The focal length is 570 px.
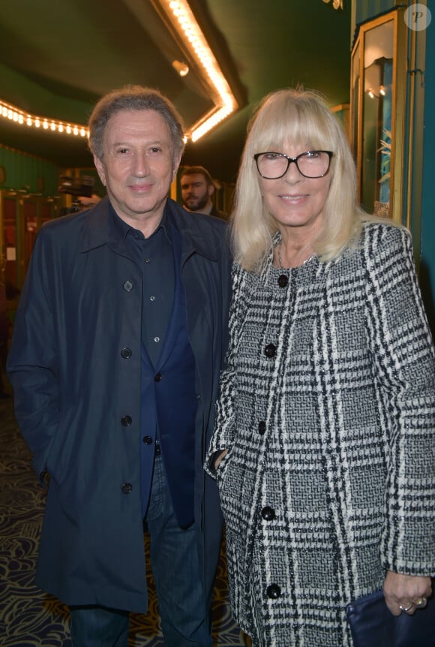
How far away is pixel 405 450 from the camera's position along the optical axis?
50.3 inches

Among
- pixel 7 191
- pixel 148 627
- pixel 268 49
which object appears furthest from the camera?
pixel 7 191

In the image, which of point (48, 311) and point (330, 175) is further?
point (48, 311)

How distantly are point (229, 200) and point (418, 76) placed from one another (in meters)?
15.9

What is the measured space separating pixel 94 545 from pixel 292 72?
7.00 meters

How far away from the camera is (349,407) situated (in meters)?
1.35

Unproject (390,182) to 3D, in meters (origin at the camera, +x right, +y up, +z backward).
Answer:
(0.75, 0.61, -2.49)

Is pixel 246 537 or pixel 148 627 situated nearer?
pixel 246 537

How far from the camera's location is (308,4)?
5375 millimetres

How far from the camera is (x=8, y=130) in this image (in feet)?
32.0

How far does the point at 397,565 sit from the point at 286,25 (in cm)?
581

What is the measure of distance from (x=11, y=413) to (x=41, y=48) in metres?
4.27

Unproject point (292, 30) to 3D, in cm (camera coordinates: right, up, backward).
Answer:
(78, 305, -597)

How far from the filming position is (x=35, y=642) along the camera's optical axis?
2.43 meters

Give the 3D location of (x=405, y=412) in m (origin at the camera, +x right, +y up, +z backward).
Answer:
(0.42, -0.20, -1.29)

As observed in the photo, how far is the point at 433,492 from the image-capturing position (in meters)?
1.28

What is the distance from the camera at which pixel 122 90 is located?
1.85 m

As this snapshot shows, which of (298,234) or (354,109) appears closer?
(298,234)

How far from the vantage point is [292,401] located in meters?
1.41

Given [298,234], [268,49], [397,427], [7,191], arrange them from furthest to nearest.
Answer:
[7,191] > [268,49] > [298,234] > [397,427]

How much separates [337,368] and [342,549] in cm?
43

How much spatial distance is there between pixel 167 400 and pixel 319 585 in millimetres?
656

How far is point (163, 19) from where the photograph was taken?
5.64m
